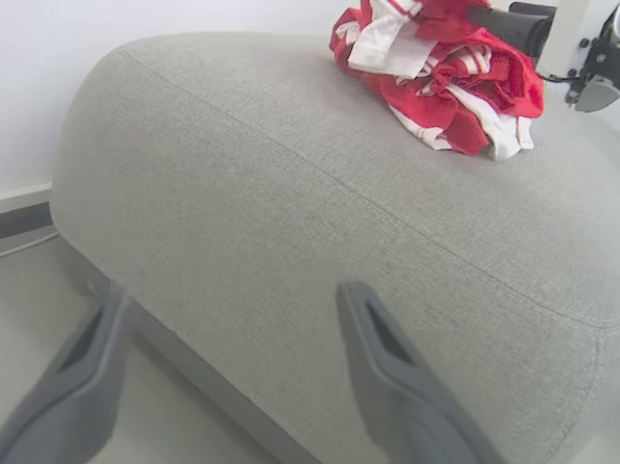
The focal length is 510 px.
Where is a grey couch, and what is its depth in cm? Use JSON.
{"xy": [250, 189], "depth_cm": 41.6}
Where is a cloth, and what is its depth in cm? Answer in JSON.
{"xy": [459, 83], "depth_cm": 41.9}
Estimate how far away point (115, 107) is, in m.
0.478
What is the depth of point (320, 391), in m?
0.405
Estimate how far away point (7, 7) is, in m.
0.567
